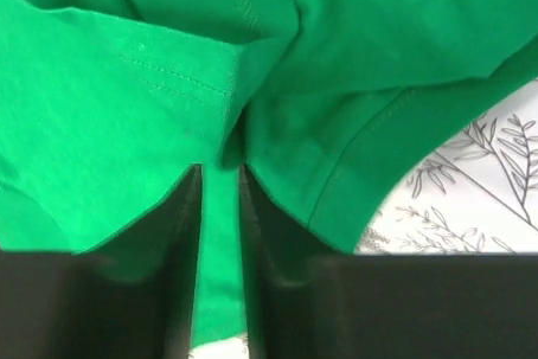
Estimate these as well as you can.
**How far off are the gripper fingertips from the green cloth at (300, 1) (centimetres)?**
6.2 cm

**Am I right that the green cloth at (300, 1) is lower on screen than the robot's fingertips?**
no

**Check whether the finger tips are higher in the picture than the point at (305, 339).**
yes

